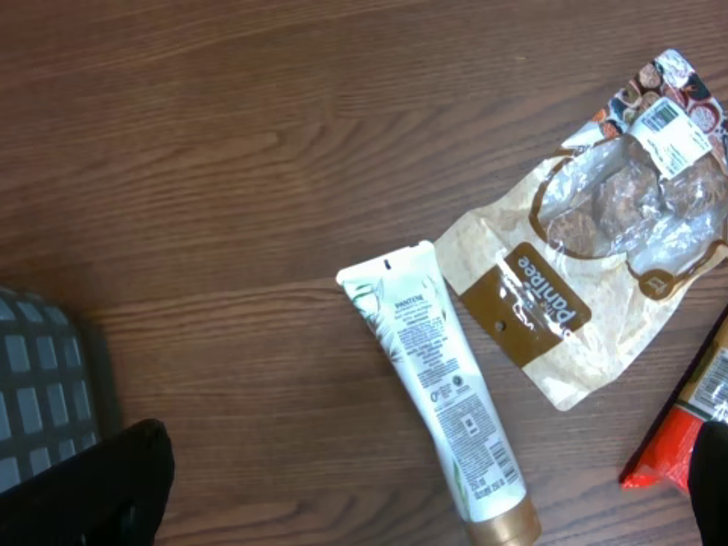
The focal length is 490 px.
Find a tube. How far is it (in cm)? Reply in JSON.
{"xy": [393, 285], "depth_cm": 34.6}
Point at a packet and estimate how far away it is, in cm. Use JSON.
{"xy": [575, 260], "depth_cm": 33.6}
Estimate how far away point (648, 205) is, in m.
0.338
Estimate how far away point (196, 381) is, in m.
0.380
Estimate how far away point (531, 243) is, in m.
0.339
